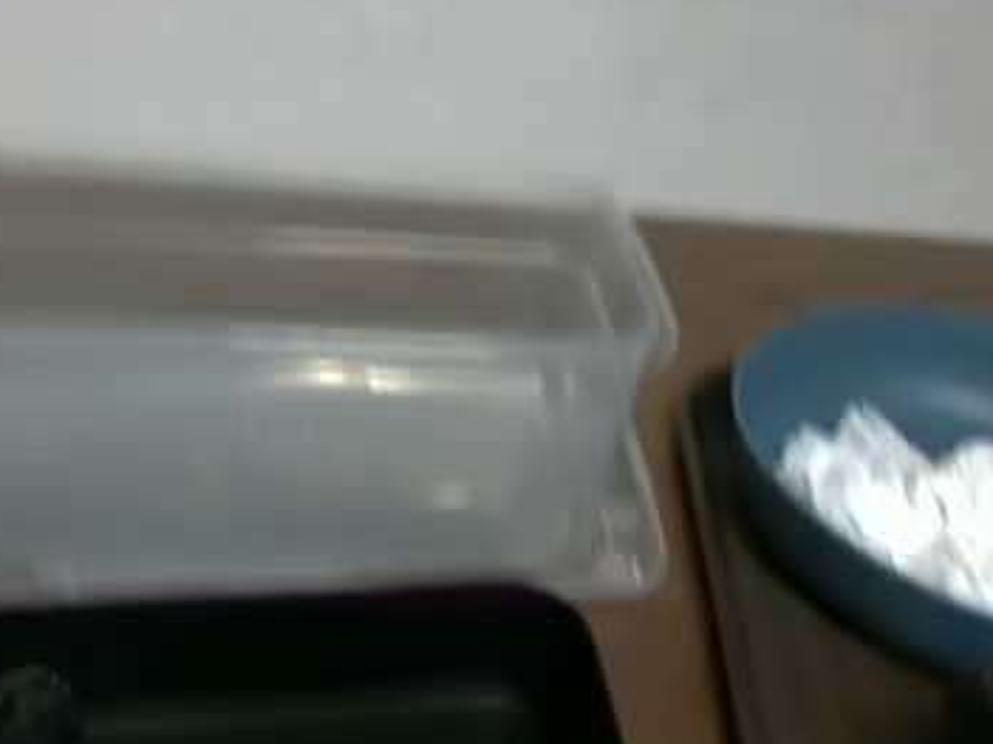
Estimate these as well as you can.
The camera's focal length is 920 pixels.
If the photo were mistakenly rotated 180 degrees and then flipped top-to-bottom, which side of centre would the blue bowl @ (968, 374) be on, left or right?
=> Left.
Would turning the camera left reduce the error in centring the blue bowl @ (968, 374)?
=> No.
